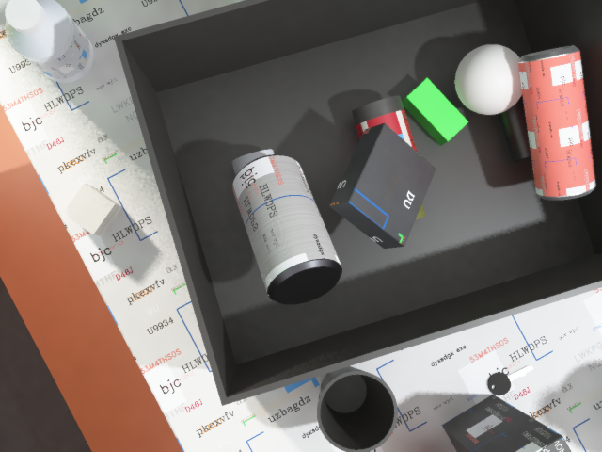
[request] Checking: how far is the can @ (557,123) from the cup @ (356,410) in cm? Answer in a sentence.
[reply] The distance separating the can @ (557,123) and the cup @ (356,410) is roughly 33.8 cm.
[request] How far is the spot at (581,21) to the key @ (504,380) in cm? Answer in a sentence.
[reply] A straight line from the spot at (581,21) to the key @ (504,380) would be 35.7 cm long.
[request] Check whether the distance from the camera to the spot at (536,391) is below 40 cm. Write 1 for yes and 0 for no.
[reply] 0
